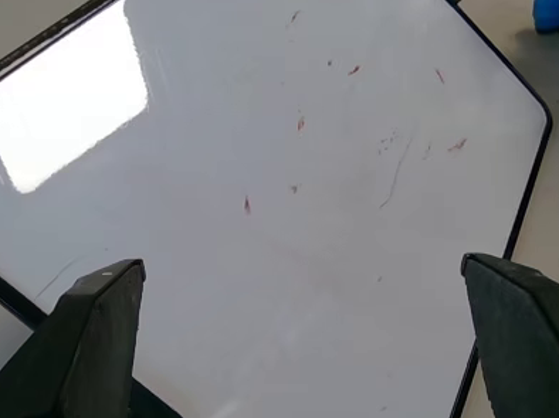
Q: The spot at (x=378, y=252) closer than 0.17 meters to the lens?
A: No
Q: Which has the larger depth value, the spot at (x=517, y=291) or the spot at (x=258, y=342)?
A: The spot at (x=258, y=342)
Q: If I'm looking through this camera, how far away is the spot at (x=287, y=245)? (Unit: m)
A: 0.202 meters
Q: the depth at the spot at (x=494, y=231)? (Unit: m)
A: 0.263 meters
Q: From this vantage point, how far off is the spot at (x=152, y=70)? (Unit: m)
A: 0.204 meters
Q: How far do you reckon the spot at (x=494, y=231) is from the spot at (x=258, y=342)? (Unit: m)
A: 0.139 meters
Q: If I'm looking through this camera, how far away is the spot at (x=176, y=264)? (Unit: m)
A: 0.177 meters
